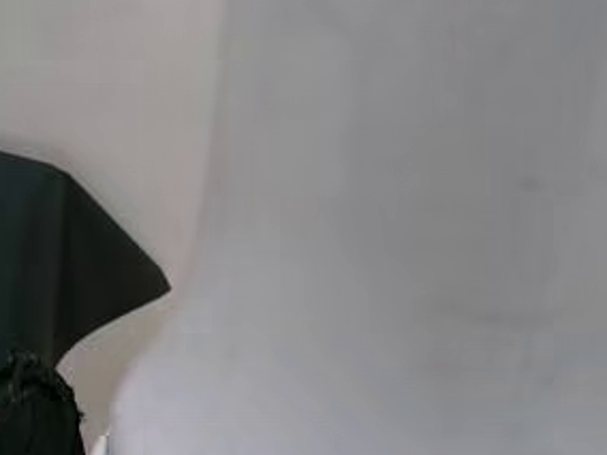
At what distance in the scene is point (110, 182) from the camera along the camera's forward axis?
523 millimetres

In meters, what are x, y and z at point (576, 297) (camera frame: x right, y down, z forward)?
(0.017, 0.004, 0.054)

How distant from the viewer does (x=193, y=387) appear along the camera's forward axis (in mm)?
64

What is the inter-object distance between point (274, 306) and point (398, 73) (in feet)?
0.058

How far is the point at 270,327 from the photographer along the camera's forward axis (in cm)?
6.0

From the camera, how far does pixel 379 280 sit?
5.4 centimetres

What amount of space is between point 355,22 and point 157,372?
0.100 ft

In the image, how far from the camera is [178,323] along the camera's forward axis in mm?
67

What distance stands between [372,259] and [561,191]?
12 mm

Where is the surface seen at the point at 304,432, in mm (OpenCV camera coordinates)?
(0, 14, 58)

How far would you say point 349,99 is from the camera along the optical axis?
0.173ft

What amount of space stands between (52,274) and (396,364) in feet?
1.125

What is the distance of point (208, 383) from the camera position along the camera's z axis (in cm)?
6.4

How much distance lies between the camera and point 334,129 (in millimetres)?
53

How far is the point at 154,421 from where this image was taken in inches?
2.53

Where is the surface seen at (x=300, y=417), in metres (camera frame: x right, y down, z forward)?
(0.000, 0.013, 0.058)
